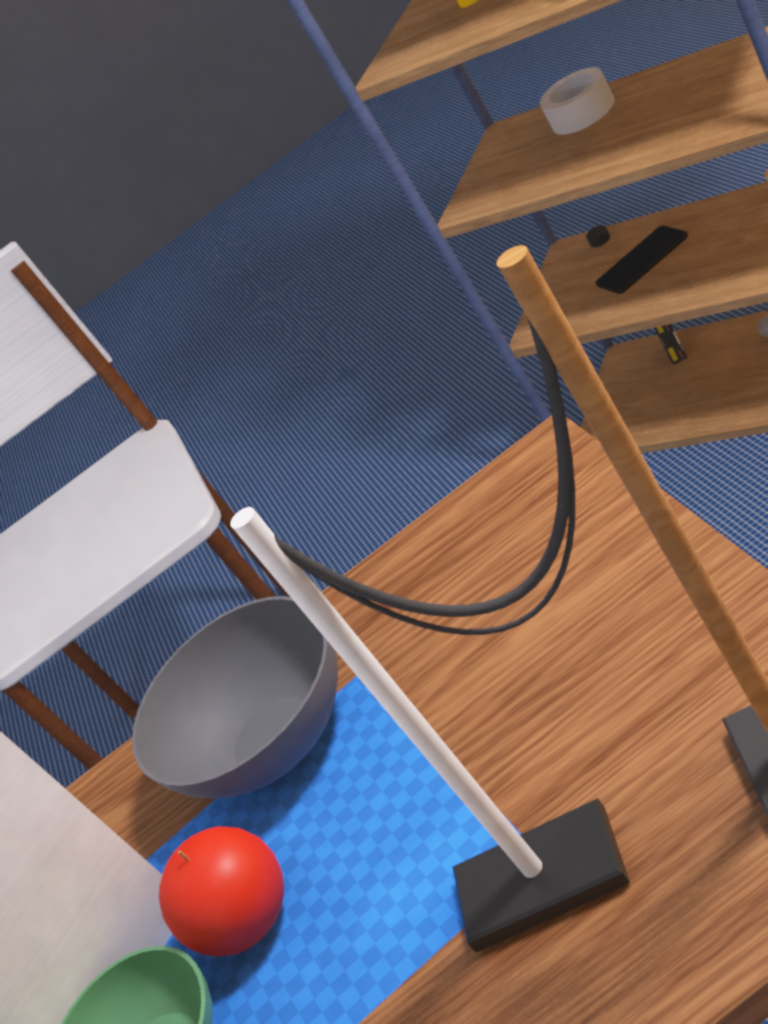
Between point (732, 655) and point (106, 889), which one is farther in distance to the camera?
point (106, 889)

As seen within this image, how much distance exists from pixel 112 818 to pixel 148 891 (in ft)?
0.514

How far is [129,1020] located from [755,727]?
1.508 feet

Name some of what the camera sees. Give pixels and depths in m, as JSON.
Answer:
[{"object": "bowl", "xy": [237, 702], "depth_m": 1.057}]

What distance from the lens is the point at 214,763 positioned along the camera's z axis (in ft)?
3.346

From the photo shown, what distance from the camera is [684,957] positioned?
0.707 m

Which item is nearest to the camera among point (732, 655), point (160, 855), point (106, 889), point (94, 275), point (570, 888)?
point (732, 655)

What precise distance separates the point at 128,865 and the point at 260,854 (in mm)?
104

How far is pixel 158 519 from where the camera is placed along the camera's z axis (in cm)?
200.5

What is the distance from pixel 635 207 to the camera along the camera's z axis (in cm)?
287.6

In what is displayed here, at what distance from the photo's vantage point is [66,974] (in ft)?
2.831

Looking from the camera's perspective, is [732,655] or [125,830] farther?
[125,830]

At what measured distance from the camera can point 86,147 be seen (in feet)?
13.486

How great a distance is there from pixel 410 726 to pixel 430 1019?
0.198m

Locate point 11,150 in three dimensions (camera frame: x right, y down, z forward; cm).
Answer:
(-116.4, -113.0, 403.8)

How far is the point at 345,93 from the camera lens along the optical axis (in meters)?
1.900

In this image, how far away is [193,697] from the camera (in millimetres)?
1054

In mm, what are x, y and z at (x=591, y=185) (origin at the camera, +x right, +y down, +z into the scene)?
(303, -477, 1889)
